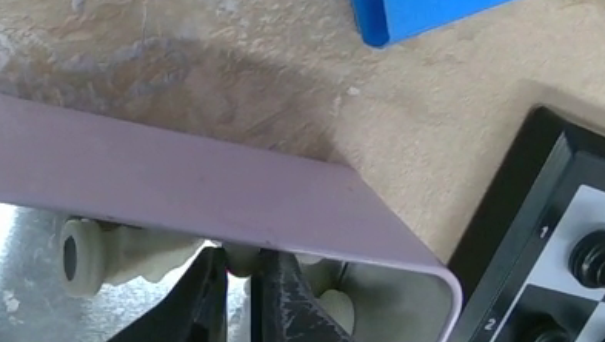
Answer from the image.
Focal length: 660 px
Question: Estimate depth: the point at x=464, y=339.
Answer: 0.195 m

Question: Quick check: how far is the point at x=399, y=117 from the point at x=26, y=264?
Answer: 0.100 m

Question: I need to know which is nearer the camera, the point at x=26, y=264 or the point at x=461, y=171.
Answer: the point at x=26, y=264

